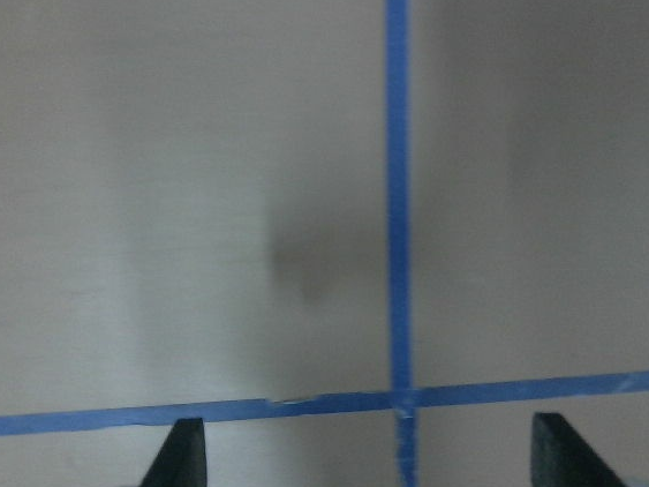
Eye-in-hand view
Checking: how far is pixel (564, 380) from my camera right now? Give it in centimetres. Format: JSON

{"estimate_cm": 25.7}

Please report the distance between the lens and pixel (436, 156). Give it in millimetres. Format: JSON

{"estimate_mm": 242}

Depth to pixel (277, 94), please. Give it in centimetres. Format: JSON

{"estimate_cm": 23.9}

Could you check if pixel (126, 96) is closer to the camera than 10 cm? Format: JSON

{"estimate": false}

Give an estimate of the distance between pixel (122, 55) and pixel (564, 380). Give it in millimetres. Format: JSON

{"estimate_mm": 255}

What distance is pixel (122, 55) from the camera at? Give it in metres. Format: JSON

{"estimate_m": 0.238}

